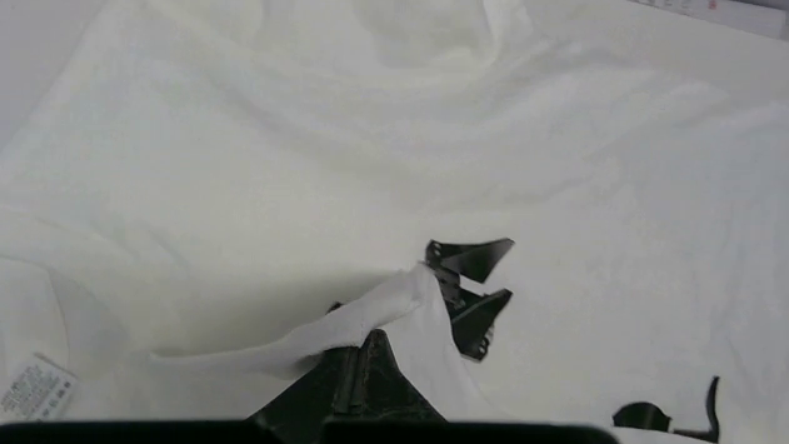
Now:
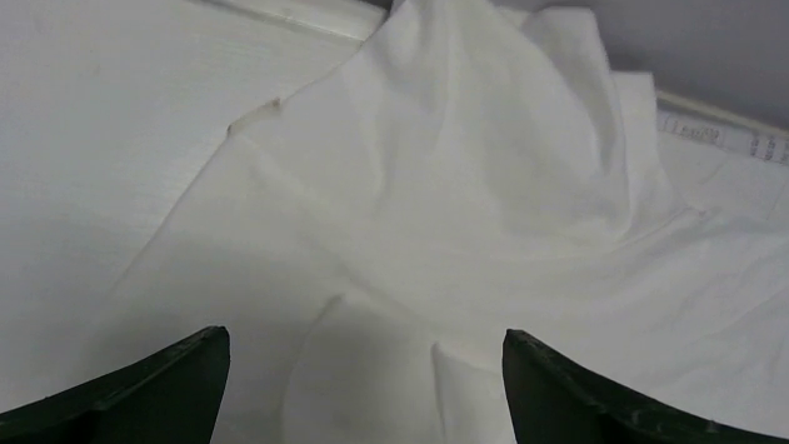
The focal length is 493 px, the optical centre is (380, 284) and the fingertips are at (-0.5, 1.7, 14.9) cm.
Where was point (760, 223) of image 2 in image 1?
[622, 56]
